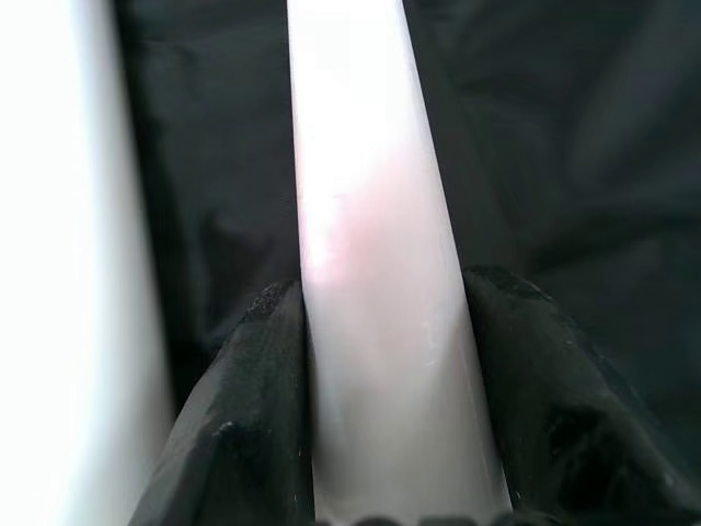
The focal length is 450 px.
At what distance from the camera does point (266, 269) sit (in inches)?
4.40

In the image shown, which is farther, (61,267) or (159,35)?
(159,35)

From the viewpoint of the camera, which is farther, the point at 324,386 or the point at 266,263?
the point at 266,263

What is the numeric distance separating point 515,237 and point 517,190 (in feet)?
0.05

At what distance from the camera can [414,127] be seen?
9.7 centimetres

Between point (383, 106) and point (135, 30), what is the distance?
11.0 centimetres

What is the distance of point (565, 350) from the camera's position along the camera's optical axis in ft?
0.20

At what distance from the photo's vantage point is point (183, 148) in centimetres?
13.3

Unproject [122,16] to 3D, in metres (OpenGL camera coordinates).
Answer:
(-0.080, 0.084, -0.153)

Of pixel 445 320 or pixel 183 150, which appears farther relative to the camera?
pixel 183 150

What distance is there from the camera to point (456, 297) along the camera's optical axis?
0.08m

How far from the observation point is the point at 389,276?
80 millimetres

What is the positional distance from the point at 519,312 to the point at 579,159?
0.08 metres

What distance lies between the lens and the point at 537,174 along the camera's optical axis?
121 millimetres

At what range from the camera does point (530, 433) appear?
0.209 feet

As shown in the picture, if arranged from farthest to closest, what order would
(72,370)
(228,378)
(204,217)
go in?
(204,217) > (72,370) > (228,378)

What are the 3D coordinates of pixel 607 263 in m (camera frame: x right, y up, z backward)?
(0.064, -0.001, -0.110)

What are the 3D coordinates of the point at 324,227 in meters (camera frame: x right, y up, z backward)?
(-0.005, 0.006, -0.086)

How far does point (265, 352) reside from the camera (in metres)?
0.07

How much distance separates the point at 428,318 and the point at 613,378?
0.097 feet

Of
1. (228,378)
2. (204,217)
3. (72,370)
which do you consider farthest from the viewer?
(204,217)

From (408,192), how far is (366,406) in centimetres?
4.2

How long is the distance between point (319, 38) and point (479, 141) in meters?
0.05
